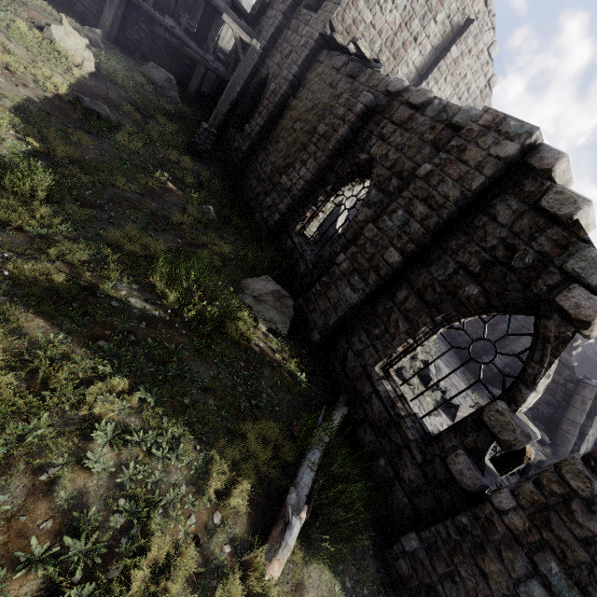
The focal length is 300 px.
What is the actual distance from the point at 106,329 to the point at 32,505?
225 centimetres

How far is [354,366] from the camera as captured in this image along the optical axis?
678 cm

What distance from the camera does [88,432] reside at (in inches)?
128

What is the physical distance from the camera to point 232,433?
4.43 meters

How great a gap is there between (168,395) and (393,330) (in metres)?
4.45

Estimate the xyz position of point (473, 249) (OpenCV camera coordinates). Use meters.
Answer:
(3.28, -0.92, 5.60)

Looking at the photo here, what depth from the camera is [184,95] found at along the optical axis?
54.9 ft

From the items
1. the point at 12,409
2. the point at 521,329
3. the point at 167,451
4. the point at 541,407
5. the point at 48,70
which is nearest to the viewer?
the point at 12,409

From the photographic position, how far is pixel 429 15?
480 inches

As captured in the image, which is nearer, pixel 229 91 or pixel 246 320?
pixel 246 320

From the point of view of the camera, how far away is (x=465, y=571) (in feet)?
13.9

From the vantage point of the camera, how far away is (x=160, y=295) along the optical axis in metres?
5.43

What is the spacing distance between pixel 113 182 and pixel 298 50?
30.6 ft

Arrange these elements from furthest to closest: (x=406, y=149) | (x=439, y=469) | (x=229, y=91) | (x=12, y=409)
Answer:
(x=229, y=91) > (x=406, y=149) > (x=439, y=469) > (x=12, y=409)

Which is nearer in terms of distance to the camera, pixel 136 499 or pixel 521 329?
pixel 136 499

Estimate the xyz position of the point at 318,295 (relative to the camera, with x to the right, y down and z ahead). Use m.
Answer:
(0.52, -0.08, 7.71)

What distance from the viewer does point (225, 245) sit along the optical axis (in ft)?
26.9

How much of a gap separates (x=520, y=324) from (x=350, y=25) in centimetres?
1657

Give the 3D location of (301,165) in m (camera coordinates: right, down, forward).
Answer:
(0.11, -4.38, 9.84)

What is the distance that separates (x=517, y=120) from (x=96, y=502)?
8.18m

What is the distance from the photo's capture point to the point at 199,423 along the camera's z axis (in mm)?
4086

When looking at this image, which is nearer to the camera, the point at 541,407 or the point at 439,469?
the point at 439,469

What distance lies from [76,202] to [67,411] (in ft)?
18.0
